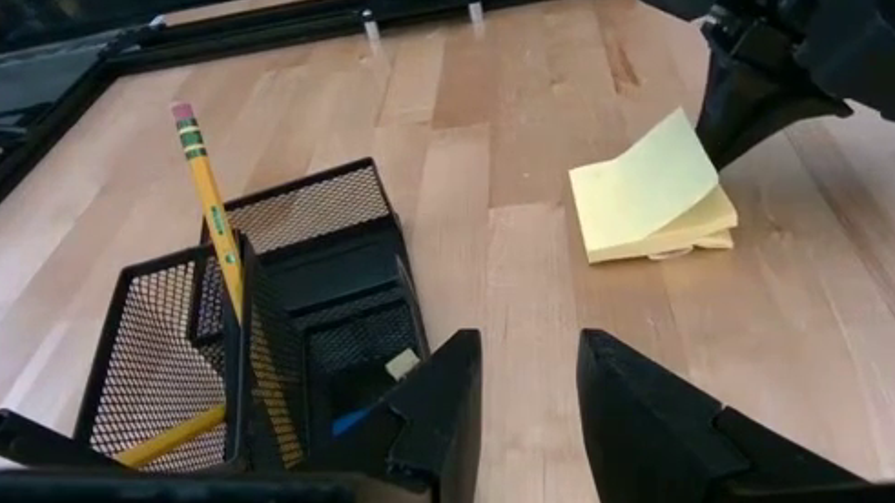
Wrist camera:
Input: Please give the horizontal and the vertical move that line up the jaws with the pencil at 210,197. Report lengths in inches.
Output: Slide 4.2 in left and 0.0 in up.
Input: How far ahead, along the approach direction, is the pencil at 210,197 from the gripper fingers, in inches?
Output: It's 4.8 in.
